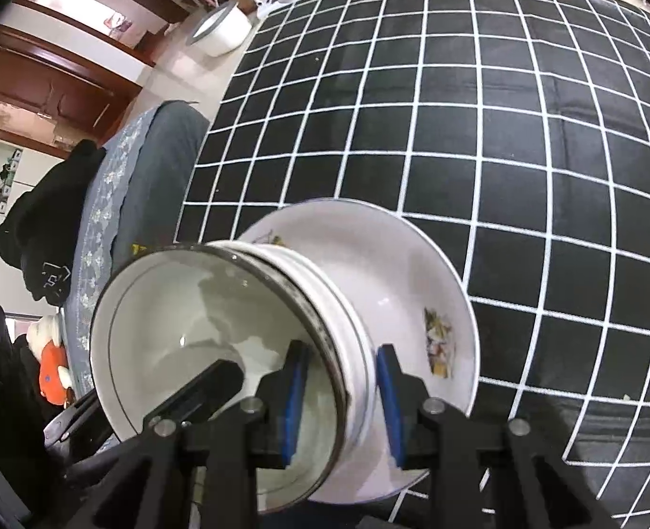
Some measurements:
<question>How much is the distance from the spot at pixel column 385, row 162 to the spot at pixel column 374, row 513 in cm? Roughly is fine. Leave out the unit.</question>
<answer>25</answer>
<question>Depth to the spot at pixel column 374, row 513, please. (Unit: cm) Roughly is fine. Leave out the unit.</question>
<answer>15</answer>
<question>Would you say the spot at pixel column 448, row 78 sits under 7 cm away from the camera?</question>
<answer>Nope</answer>
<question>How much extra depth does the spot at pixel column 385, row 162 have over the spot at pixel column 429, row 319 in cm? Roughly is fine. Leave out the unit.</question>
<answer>6</answer>
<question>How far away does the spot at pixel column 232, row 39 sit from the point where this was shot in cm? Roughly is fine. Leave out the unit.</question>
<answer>104</answer>
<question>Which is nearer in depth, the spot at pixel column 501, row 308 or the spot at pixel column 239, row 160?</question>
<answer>spot at pixel column 501, row 308</answer>
